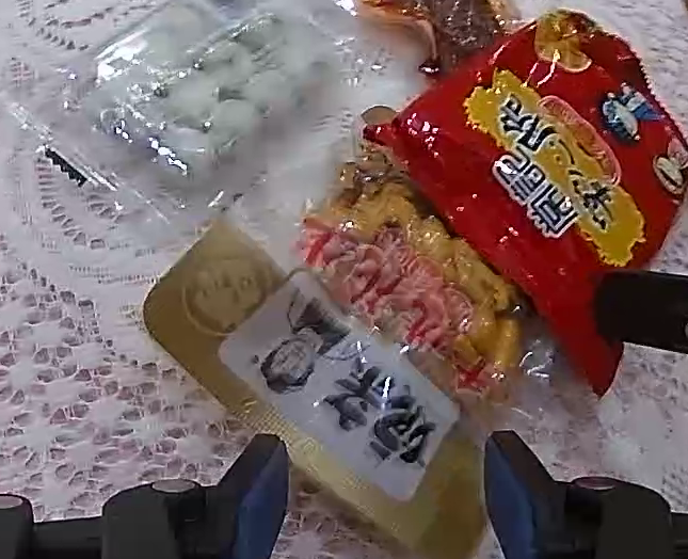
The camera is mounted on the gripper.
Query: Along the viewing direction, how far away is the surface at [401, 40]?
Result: ~261 millimetres
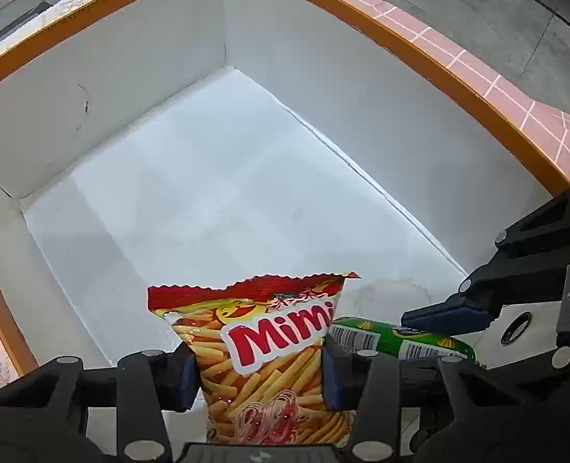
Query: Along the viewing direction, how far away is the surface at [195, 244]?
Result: ~236 millimetres
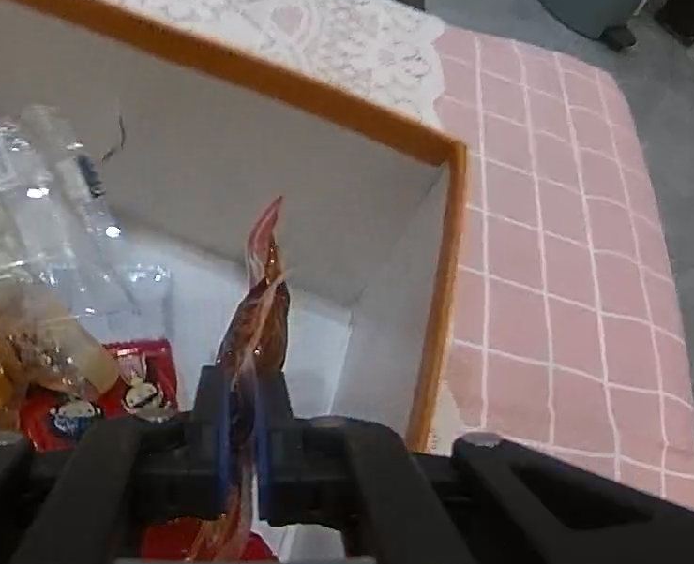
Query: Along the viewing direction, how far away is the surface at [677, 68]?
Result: ~1551 millimetres
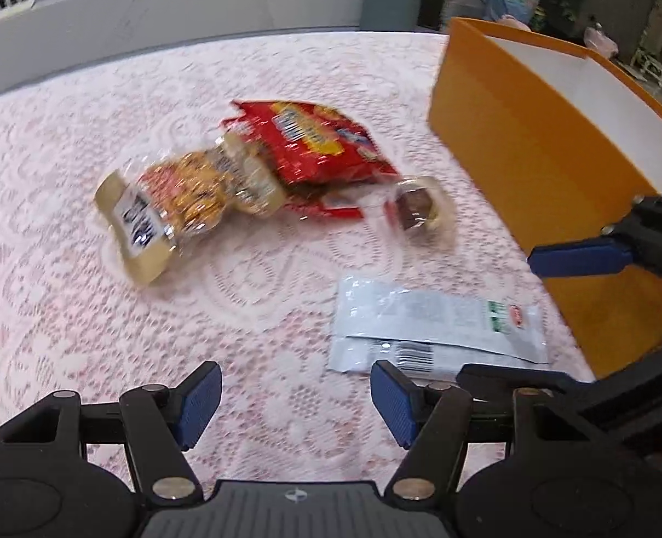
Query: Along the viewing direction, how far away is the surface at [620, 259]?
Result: ~155 millimetres
